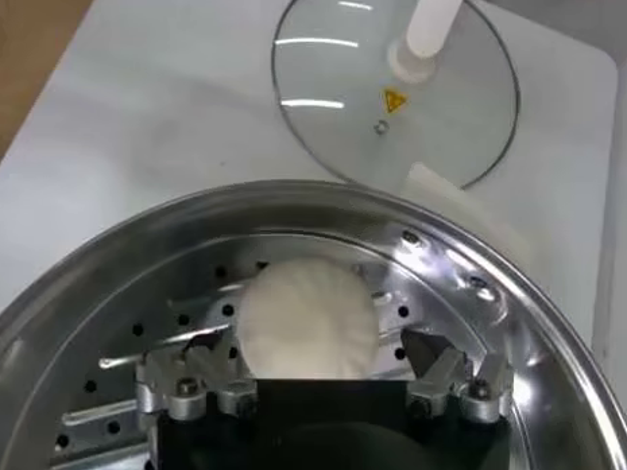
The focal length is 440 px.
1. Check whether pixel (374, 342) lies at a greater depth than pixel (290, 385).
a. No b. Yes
b. Yes
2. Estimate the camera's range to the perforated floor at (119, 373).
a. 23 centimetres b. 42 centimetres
a. 23 centimetres
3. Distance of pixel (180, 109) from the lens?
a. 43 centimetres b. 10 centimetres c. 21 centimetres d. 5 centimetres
a. 43 centimetres
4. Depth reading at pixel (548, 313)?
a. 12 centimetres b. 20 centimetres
b. 20 centimetres
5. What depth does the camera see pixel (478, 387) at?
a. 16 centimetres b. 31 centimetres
a. 16 centimetres
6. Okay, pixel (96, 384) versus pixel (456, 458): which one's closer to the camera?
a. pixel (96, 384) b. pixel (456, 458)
b. pixel (456, 458)
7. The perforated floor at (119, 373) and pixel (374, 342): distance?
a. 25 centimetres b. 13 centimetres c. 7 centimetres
b. 13 centimetres
